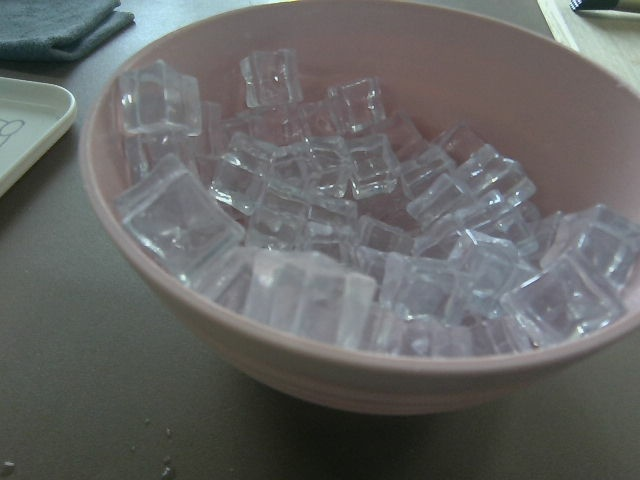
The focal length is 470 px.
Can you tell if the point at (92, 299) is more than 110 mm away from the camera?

yes

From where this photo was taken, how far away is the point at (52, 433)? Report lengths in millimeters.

approximately 177 mm

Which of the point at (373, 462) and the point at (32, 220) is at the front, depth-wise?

the point at (373, 462)

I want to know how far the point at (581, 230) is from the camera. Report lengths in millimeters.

approximately 155 mm

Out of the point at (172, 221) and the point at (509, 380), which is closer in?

the point at (509, 380)

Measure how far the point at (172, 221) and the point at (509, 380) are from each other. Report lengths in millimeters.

approximately 99 mm

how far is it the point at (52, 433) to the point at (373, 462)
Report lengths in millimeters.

approximately 123 mm

